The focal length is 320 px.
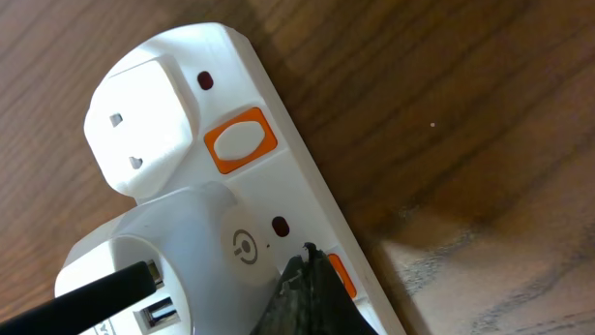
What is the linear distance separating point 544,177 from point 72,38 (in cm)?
22.2

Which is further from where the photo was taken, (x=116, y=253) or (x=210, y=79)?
(x=210, y=79)

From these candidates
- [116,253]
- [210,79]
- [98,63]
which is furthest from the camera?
[98,63]

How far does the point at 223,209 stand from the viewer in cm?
8.6

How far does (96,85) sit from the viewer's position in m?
0.16

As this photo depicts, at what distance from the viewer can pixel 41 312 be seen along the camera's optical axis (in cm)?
5.9

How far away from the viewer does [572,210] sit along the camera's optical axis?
0.10 metres

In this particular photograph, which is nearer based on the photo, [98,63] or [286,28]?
[286,28]

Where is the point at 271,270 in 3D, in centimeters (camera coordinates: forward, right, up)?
(9.1, -0.8, -3.0)

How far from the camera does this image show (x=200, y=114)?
0.11 m

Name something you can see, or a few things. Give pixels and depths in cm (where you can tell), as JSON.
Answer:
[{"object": "orange switch", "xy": [342, 276]}, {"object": "white adapter", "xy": [172, 271], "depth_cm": 7.6}, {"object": "strip", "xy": [241, 189]}, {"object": "white plug", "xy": [142, 131], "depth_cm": 11.4}]

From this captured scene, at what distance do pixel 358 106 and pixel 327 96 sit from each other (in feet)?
0.04

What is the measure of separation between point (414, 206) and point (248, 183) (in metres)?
0.06

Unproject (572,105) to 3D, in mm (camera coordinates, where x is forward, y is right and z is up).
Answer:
(94, 83, 19)

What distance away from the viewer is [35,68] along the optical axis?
18.0 centimetres

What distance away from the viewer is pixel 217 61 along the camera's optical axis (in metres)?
0.11

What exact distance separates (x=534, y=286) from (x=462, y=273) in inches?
0.84

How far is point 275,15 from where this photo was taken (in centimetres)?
12.4
